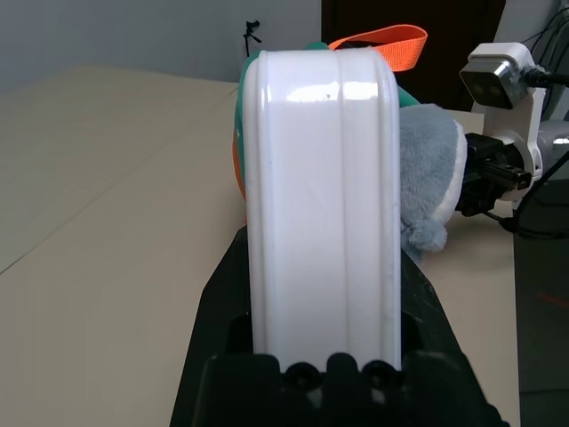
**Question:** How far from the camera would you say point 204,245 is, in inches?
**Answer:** 18.5 in.

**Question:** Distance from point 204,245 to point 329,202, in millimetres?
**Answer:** Looks like 419 mm.

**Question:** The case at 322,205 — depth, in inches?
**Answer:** Depth: 2.7 in.

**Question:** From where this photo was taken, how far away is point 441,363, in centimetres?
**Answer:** Close to 6.2 cm.

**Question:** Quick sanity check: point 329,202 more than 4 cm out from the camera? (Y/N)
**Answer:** Y.

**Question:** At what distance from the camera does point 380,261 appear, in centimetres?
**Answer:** Its depth is about 7.1 cm.

